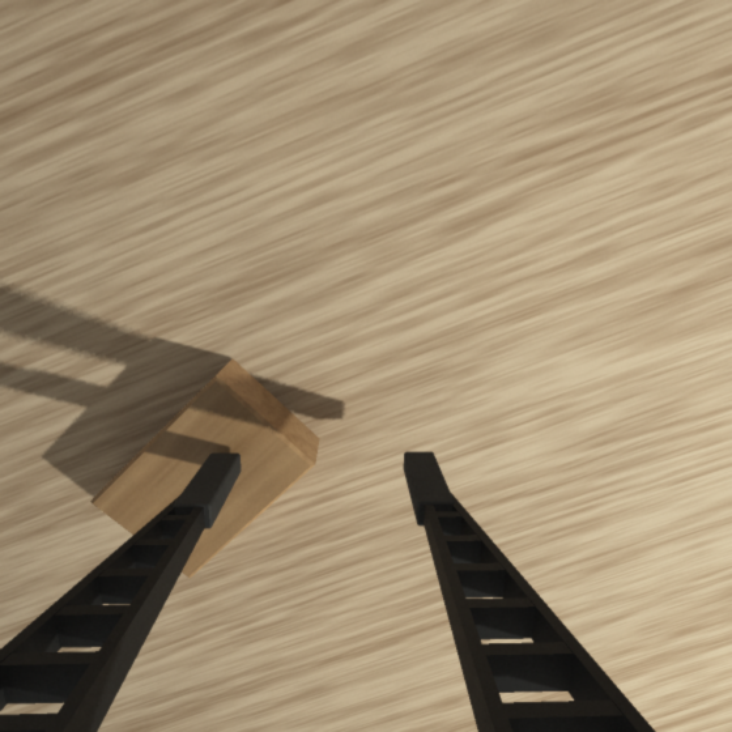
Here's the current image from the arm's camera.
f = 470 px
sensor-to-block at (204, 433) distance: 16.0 cm
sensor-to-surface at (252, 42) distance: 15.1 cm
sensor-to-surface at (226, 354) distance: 17.8 cm
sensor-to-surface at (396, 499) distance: 19.7 cm
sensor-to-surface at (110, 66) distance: 15.2 cm
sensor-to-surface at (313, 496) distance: 19.6 cm
